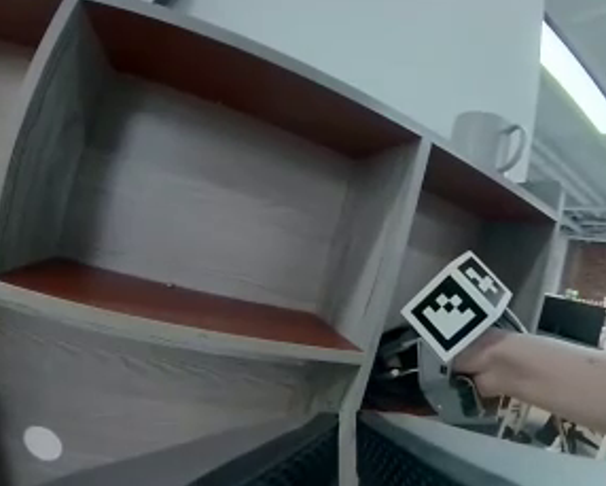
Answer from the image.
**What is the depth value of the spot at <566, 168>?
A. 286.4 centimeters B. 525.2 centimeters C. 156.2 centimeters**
A. 286.4 centimeters

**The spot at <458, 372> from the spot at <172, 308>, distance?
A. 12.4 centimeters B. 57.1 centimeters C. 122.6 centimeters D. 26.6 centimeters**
D. 26.6 centimeters

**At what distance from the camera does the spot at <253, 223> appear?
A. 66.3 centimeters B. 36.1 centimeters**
B. 36.1 centimeters

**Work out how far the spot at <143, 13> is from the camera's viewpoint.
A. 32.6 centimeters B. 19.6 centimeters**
B. 19.6 centimeters

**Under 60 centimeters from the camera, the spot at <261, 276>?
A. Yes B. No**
A. Yes

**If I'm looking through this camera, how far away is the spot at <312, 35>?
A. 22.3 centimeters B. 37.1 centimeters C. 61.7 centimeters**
B. 37.1 centimeters

